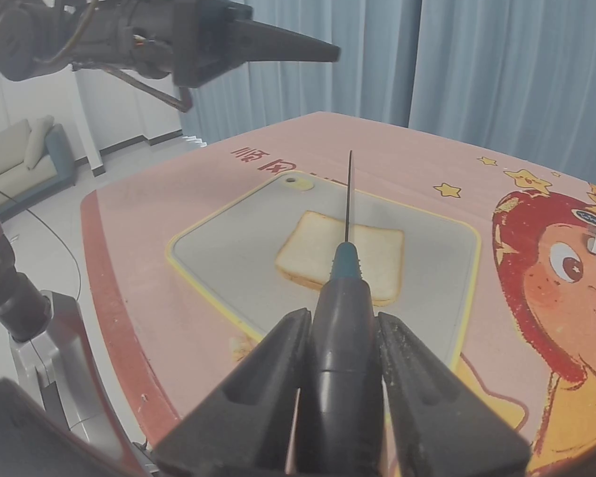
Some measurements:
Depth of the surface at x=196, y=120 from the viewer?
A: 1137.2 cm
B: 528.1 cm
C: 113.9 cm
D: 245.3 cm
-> D: 245.3 cm
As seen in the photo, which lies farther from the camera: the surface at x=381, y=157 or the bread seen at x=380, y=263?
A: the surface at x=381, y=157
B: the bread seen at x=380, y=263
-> A: the surface at x=381, y=157
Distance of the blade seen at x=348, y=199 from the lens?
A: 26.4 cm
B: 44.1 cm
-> A: 26.4 cm
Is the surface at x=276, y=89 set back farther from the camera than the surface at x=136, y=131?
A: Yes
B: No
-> B: No
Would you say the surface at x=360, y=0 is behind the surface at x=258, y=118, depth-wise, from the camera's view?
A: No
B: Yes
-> A: No
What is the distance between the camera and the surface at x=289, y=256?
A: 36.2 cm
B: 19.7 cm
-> B: 19.7 cm
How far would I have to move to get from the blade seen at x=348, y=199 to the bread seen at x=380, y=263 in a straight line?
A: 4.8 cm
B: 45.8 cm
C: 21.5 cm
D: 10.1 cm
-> D: 10.1 cm
